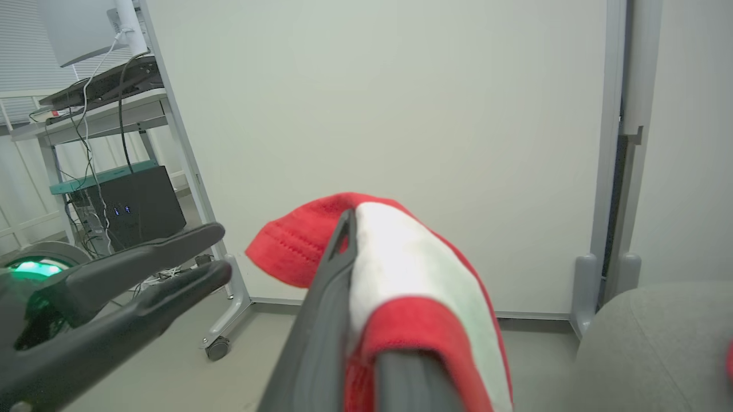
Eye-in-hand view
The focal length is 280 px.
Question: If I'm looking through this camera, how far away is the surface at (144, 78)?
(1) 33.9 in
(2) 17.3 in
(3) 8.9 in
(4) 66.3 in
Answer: 1

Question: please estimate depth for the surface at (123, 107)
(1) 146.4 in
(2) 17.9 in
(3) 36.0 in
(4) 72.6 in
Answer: 3

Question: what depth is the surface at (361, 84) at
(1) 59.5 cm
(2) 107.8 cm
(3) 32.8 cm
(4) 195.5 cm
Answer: 1

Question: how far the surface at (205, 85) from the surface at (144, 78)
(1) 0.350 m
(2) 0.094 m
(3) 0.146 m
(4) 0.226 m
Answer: 1

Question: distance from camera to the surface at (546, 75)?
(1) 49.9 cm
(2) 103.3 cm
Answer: 1

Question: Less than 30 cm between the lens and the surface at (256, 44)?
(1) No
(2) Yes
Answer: 1

